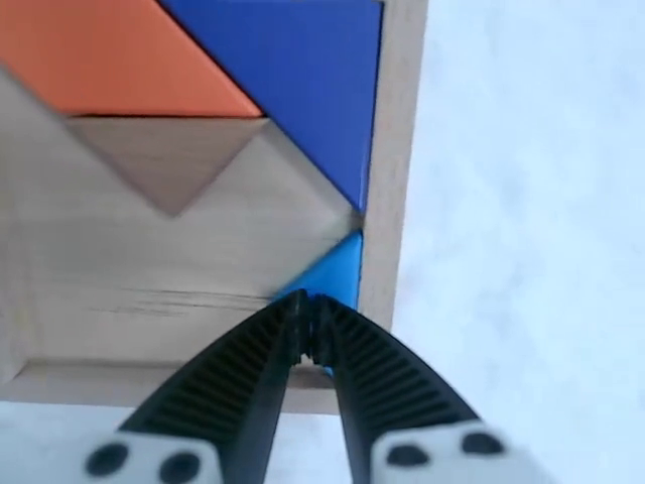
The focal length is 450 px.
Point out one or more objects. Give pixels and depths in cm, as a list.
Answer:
- dark blue triangle (291, 71): 10.3 cm
- square wooden tray (394, 150): 11.0 cm
- small light blue triangle (339, 267): 12.3 cm
- brown triangle (166, 160): 11.5 cm

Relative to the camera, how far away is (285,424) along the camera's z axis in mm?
151

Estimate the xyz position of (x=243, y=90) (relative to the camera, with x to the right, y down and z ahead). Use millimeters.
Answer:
(-21, -35, 106)

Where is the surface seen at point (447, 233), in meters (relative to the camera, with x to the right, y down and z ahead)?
(0.032, -0.002, 0.126)

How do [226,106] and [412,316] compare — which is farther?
[412,316]

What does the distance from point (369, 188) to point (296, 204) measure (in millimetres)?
21

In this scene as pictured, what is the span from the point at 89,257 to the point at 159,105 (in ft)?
0.166

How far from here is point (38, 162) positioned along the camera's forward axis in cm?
11.9

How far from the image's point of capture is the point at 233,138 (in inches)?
4.43

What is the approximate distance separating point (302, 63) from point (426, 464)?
0.084m

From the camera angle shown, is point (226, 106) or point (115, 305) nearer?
point (226, 106)

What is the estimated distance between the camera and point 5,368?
14.1 centimetres

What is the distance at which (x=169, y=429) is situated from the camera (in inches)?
3.18

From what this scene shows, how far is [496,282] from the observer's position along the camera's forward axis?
0.131 metres

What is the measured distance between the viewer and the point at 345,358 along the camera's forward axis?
0.104m

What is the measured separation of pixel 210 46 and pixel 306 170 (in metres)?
0.036

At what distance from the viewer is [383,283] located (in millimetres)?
124
